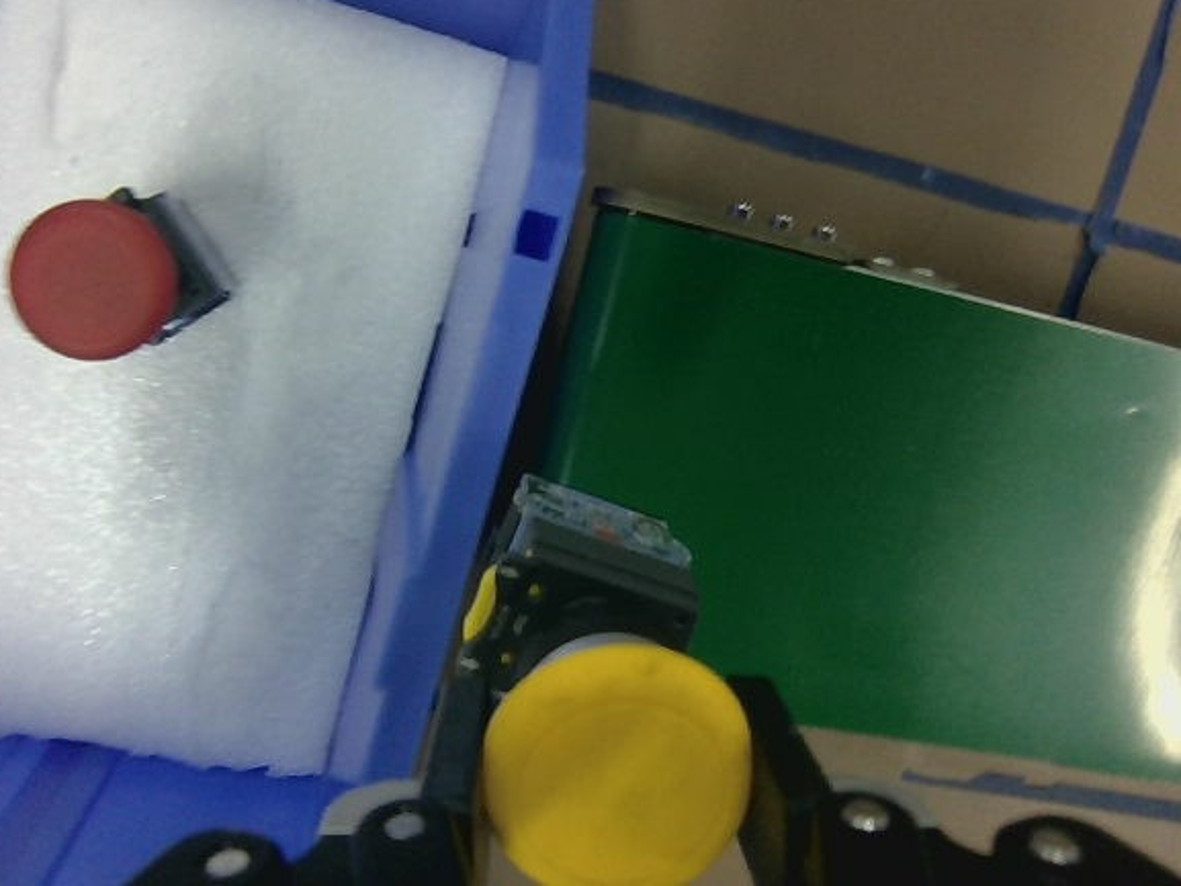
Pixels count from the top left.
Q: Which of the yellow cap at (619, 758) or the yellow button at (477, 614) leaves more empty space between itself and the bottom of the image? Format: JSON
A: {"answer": "the yellow button"}
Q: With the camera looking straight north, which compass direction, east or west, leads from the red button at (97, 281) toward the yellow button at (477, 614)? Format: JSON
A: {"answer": "east"}
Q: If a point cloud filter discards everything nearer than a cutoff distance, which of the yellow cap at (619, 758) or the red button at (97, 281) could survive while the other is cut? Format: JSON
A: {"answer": "the red button"}
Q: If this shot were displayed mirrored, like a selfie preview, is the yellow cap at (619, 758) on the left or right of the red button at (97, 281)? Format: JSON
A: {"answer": "left"}
